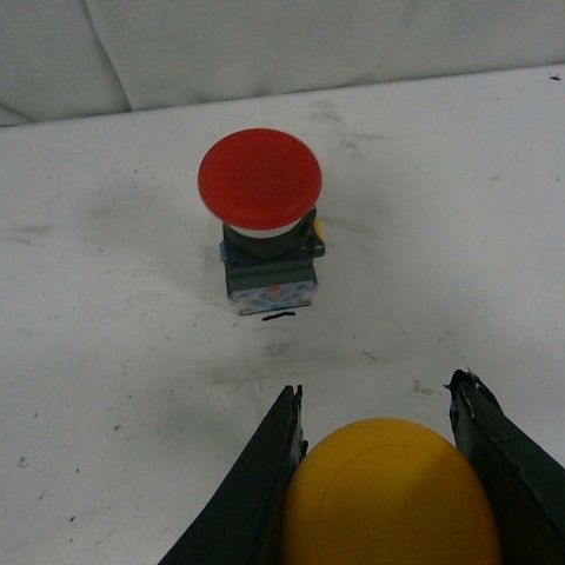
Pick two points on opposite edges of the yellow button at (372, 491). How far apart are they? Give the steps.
True span ≈ 3.2 cm
Edges: (288, 491), (483, 491)
Span in pixels = 483 - 288 = 195 px
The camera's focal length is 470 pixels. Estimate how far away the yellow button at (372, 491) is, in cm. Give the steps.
Depth = focal length * true span / span in pixels = 470 * 3.2 / 195 = 7.7 cm
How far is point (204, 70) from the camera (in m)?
0.229
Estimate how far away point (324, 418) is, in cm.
18.6
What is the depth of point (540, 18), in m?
0.245
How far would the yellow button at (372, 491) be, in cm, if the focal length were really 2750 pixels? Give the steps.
Depth = focal length * true span / span in pixels = 2750 * 3.2 / 195 = 45.1 cm
